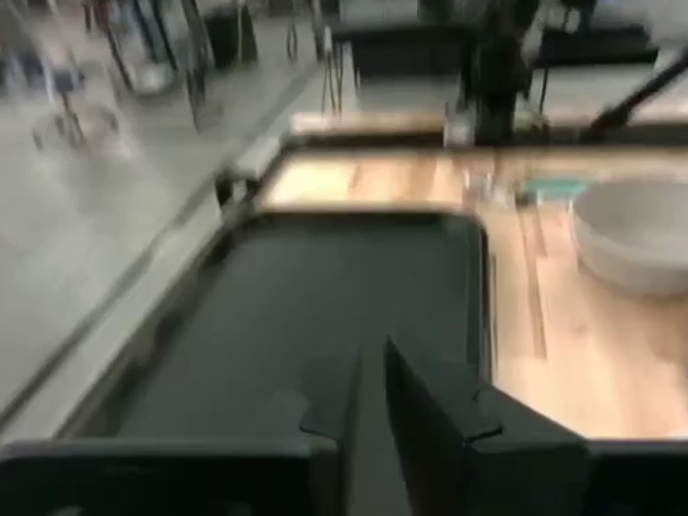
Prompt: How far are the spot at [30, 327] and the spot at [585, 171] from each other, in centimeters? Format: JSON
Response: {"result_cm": 194}

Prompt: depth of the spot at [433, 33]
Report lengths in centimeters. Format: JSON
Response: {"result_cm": 91}

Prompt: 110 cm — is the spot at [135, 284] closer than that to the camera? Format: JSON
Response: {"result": false}

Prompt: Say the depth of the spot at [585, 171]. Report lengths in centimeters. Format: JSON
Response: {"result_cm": 65}

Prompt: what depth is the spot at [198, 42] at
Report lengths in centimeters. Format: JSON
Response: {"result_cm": 336}

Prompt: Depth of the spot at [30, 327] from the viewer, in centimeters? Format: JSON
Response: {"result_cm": 175}

